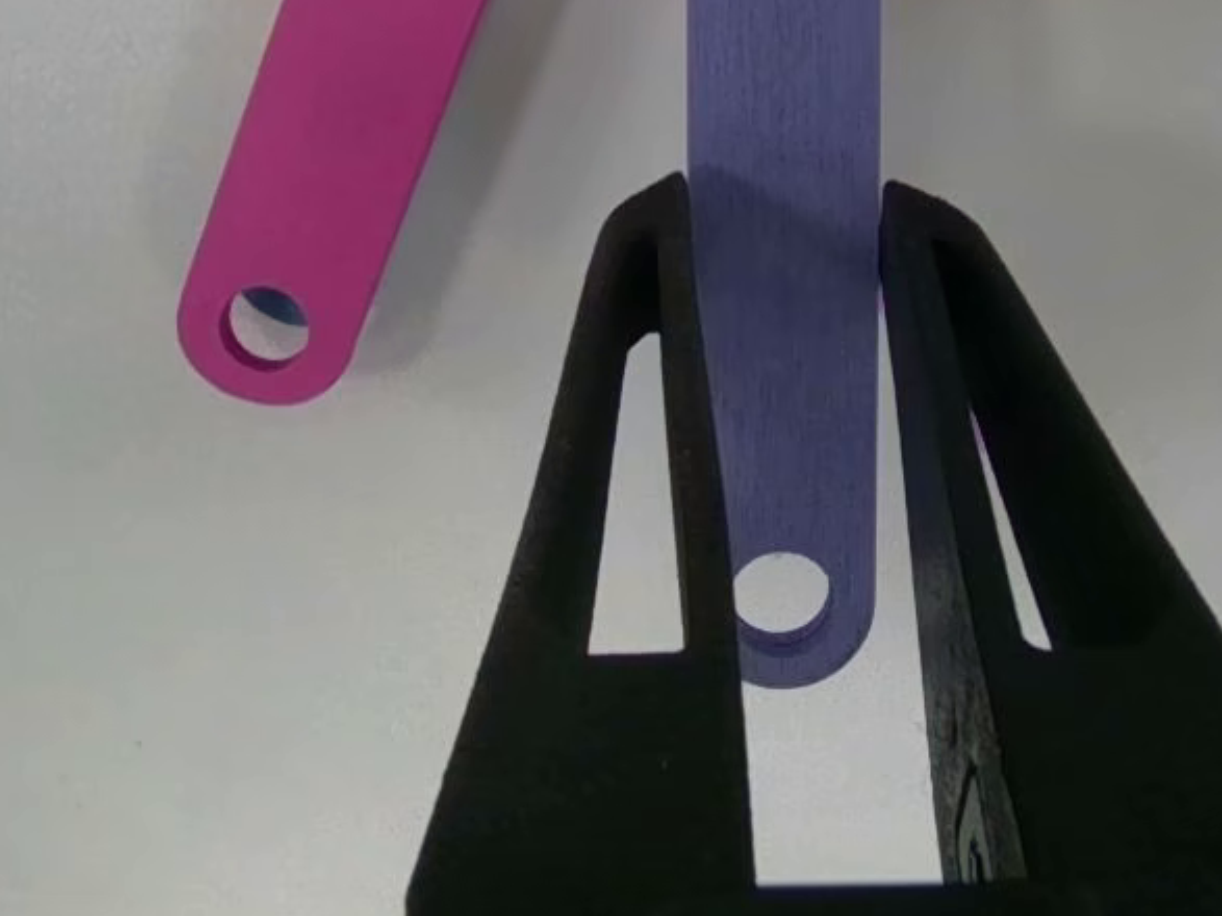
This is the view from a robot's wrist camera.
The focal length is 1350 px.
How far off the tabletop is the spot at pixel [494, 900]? 3.9 in.
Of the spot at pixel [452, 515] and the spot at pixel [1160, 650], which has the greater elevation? The spot at pixel [1160, 650].
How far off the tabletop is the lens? 6.2 in.
